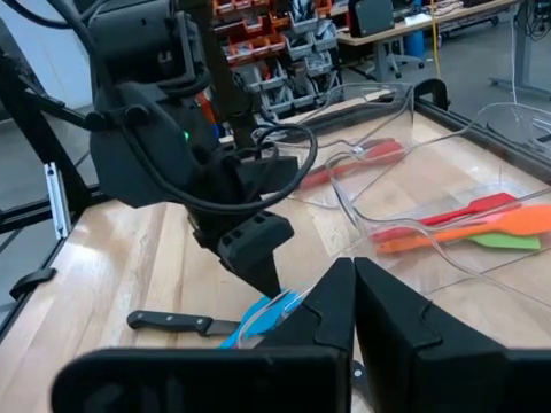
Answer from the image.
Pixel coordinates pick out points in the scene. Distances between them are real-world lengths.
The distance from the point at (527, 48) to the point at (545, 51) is 1.01 m.
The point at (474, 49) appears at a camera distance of 3.86 m.
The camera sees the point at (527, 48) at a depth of 2.52 m.
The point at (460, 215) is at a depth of 0.42 m.
